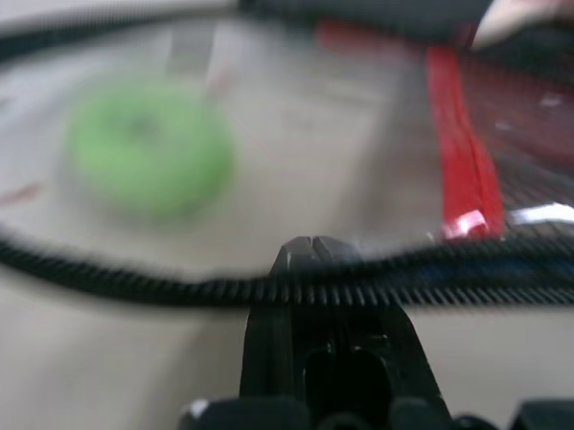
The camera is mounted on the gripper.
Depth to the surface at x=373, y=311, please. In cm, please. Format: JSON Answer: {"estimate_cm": 6.9}
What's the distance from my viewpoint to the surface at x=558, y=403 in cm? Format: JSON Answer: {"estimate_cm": 5.0}
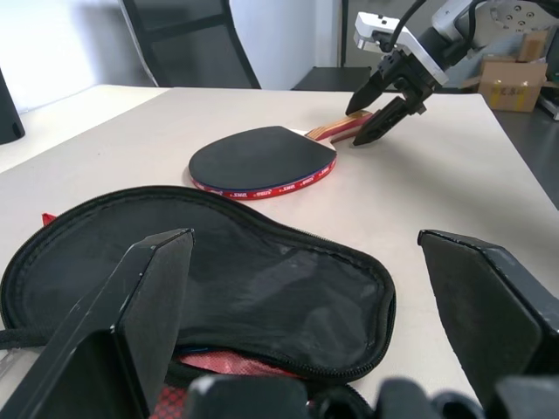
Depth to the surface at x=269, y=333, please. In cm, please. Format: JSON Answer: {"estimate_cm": 19.5}
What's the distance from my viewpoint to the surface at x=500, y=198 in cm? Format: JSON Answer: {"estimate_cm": 32.1}
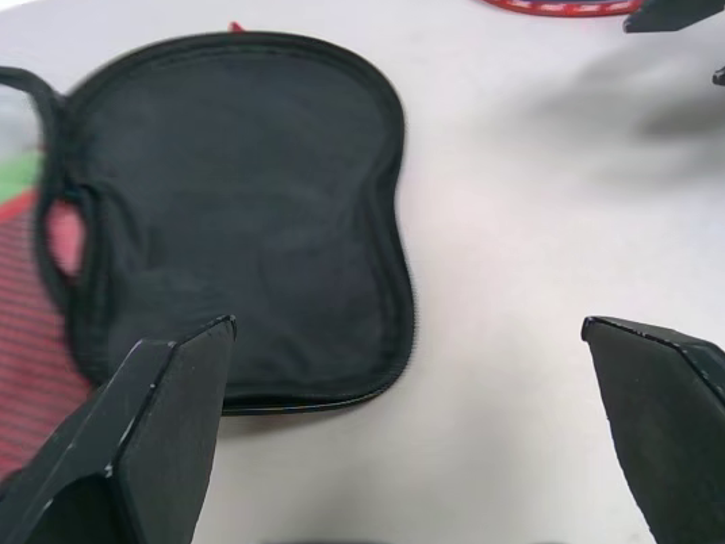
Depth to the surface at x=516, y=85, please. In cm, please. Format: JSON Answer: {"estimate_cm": 31.4}
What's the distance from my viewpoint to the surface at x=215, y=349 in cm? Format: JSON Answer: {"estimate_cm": 9.7}
